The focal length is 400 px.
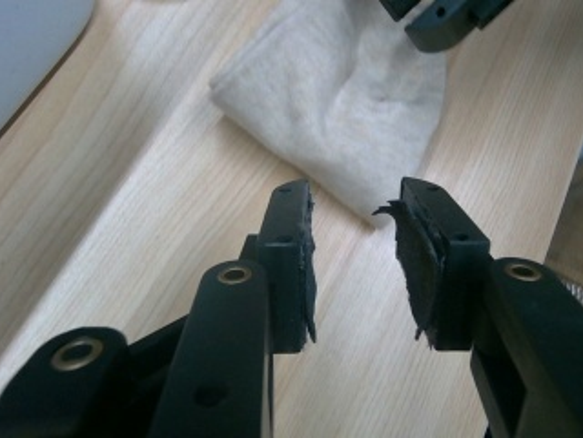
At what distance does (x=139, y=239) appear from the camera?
6.13 inches

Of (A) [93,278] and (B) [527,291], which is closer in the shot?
(B) [527,291]

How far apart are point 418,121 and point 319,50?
0.194ft

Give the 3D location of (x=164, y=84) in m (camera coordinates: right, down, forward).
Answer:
(-0.052, -0.056, 0.170)

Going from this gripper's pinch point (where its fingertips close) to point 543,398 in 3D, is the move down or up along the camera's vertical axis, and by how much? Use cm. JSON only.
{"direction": "down", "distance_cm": 2.2}

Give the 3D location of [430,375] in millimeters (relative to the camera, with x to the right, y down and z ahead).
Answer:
(58, 65, 159)

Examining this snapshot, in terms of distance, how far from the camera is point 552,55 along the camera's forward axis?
0.666 ft

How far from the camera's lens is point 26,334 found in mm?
144

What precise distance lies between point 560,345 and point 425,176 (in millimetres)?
131

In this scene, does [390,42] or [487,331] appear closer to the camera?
[487,331]

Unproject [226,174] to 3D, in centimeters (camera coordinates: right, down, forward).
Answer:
(-2.6, -1.8, 16.5)

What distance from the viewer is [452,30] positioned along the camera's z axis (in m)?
0.123

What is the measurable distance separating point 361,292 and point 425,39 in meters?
0.098

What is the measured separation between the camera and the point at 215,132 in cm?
16.9

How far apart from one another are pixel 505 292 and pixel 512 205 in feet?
0.443

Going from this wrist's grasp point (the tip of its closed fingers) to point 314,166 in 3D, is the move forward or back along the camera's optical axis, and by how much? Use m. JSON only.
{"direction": "forward", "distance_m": 0.047}

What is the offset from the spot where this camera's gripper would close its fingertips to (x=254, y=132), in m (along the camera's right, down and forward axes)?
(-0.034, -0.036, 0.046)

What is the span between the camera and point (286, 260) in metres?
0.082

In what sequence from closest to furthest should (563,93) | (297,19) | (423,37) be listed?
(423,37) → (297,19) → (563,93)

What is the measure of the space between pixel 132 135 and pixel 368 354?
0.424ft

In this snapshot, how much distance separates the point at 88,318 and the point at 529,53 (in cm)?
24.2

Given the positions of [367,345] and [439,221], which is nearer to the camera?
[439,221]

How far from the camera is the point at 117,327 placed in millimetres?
148

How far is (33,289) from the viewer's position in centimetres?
14.8

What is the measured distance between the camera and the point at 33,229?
15.2 centimetres

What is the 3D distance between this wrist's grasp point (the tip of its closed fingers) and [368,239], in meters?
0.059

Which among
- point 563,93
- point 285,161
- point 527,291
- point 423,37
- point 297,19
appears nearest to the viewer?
point 527,291
